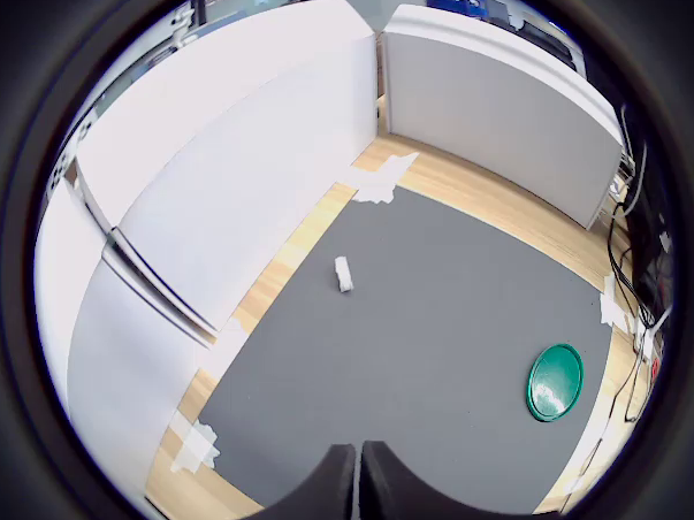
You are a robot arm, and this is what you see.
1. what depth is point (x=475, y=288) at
Approx. 30.1 cm.
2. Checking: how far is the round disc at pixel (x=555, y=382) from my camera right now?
Approx. 23.0 cm.
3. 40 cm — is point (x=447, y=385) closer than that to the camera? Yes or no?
Yes.
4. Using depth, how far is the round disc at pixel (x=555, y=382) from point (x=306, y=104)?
Approx. 36.6 cm.
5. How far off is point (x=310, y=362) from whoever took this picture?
Approx. 27.8 cm.
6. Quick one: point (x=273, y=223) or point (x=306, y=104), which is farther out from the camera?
Point (x=273, y=223).
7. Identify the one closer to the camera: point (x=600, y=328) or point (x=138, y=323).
Point (x=138, y=323).
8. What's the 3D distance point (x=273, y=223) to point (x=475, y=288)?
Approx. 21.0 cm.
